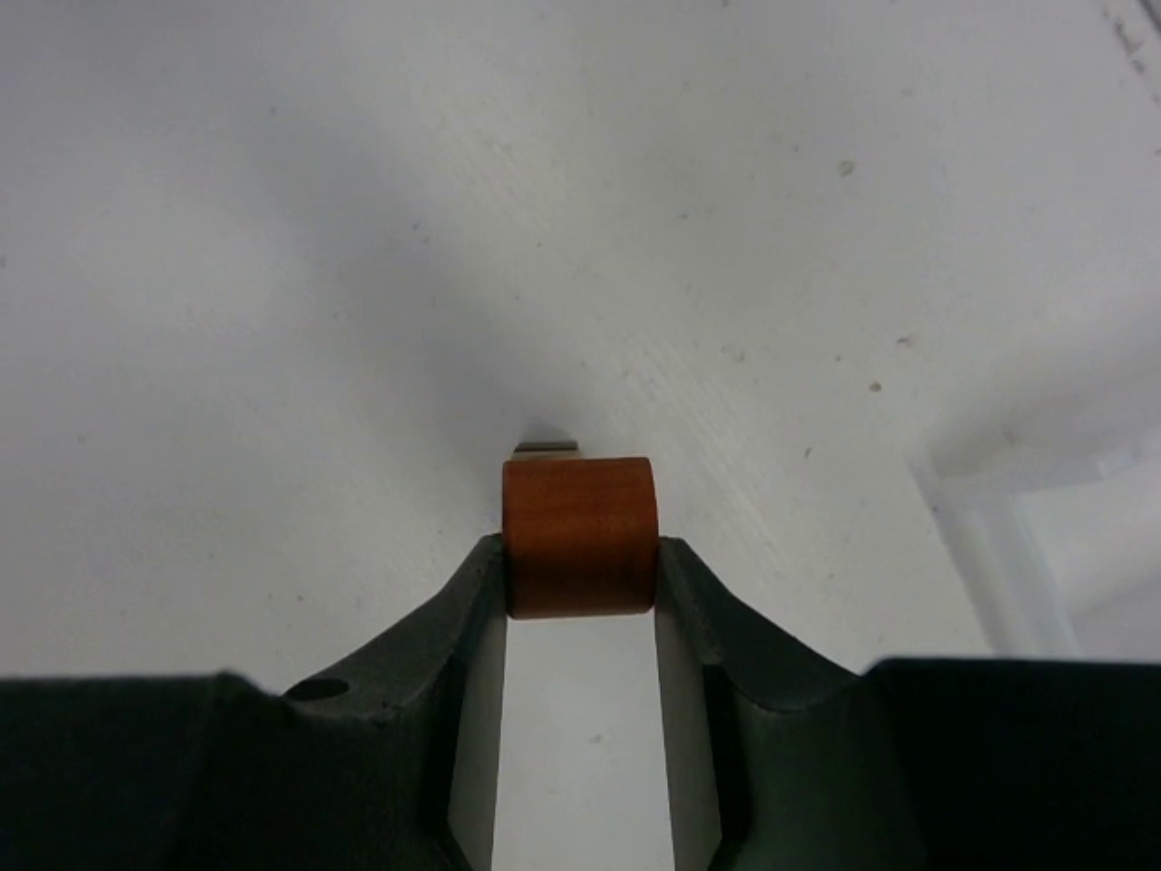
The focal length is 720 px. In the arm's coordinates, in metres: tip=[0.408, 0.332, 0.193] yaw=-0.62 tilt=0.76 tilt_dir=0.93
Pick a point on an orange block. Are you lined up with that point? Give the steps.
Orange block: at (577, 508)
Where the gripper would land if it went straight down: (588, 532)
Offset right in the image ≈ -0.003 m
Offset up in the image ≈ 0.006 m
Image right, in the arm's axes = (cos(yaw), sin(yaw)) = (cos(-0.62), sin(-0.62)) = (0.814, -0.581)
Image up, in the arm's axes = (-sin(yaw), cos(yaw)) = (0.581, 0.814)
Move = offset right · image right + offset up · image up = -0.003 · (0.814, -0.581) + 0.006 · (0.581, 0.814) = (0.001, 0.007) m
Target = tip + move = (0.408, 0.332) + (0.001, 0.007) = (0.409, 0.339) m
Length of the move = √(0.001² + 0.007²) = 0.007 m
Lined up (within 0.02 m)? 0.007 < 0.02, so yes
